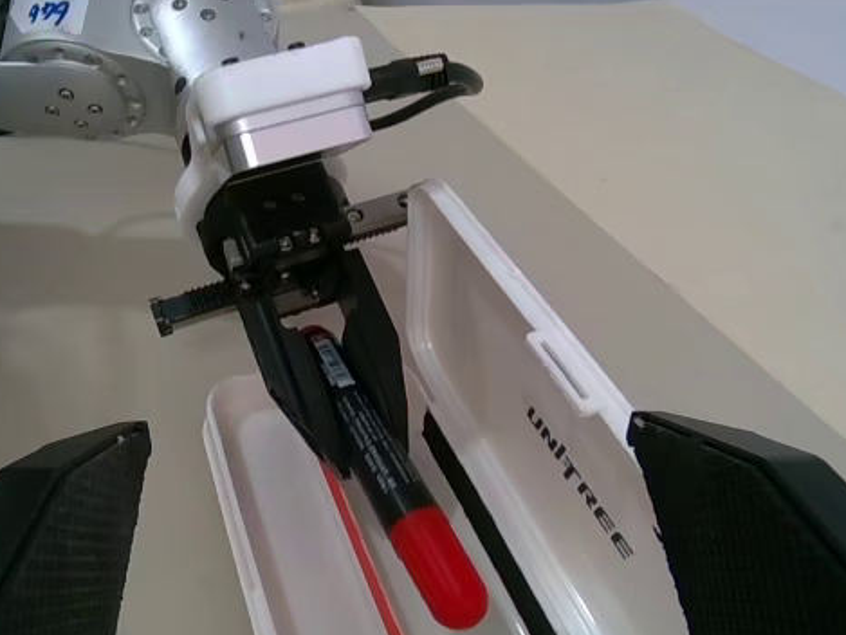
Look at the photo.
The red marker: how wide?
16 mm
What's the camera depth reading for the red marker?
201 mm
Check the length of the red marker.
108 mm
